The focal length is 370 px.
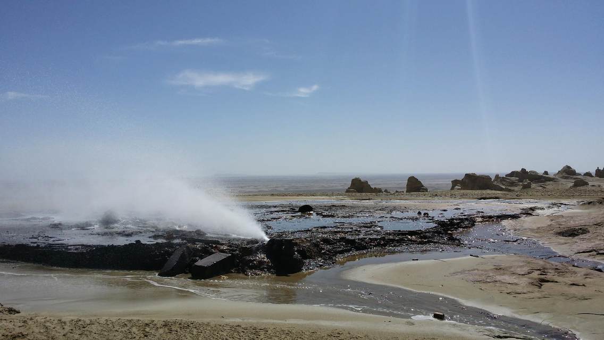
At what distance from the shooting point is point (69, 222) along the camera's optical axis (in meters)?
24.0

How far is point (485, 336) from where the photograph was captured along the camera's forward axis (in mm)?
6953

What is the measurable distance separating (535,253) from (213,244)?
525 inches

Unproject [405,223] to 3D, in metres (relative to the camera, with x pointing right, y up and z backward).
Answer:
(7.11, -3.67, -25.48)

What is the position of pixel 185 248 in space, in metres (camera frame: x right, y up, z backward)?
(-4.06, -2.75, -13.02)

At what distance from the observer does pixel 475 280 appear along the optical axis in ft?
36.0

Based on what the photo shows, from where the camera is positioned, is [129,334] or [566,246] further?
[566,246]

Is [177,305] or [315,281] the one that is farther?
[315,281]

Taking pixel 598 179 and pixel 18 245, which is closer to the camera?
pixel 18 245

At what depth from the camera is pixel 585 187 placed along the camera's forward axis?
53.1 metres

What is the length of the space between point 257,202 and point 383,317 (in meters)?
38.8

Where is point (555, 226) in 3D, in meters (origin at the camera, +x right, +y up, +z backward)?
(14.12, -3.16, -20.72)

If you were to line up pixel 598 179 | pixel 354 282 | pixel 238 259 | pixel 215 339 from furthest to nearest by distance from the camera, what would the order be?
pixel 598 179 > pixel 238 259 > pixel 354 282 > pixel 215 339

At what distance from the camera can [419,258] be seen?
14812mm

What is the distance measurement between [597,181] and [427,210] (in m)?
49.1

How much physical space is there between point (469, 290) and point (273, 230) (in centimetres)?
1366

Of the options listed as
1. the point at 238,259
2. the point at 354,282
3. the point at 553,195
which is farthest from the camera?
the point at 553,195

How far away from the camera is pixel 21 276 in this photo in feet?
38.8

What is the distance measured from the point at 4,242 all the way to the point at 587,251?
24.8 metres

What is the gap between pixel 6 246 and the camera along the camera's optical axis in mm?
15203

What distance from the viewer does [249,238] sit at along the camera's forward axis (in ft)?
59.6

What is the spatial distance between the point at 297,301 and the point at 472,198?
4372 cm

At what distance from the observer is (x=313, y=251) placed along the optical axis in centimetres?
1490
